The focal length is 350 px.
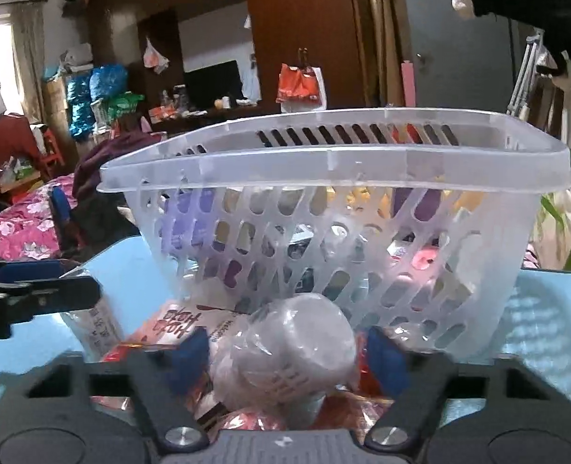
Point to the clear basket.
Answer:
[335,166]

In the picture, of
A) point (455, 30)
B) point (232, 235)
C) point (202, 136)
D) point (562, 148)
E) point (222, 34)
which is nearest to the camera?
point (562, 148)

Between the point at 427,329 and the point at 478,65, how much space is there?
101.51 inches

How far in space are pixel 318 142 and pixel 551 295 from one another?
243 mm

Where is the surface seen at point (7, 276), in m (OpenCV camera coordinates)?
(-0.208, 0.030, 0.200)

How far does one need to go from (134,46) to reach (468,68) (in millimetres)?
2817

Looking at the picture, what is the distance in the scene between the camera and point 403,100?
239.4 cm

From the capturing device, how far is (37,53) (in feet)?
8.69

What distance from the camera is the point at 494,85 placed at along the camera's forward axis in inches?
80.12

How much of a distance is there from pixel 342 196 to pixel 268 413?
97mm

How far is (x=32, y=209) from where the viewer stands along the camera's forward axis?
140.5 centimetres

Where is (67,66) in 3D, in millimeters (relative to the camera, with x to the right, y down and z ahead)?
(-2184, -1691, 2735)

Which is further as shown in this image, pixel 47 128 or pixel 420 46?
pixel 47 128

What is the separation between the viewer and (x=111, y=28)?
2.72m

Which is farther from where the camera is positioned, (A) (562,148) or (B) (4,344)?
(B) (4,344)

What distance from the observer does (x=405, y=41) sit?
7.262 ft

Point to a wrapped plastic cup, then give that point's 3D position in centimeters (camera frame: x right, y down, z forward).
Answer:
(293, 350), at (0.3, 3.9, 11.1)

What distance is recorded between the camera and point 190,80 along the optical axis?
2.91 m

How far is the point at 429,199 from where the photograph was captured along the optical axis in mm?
144
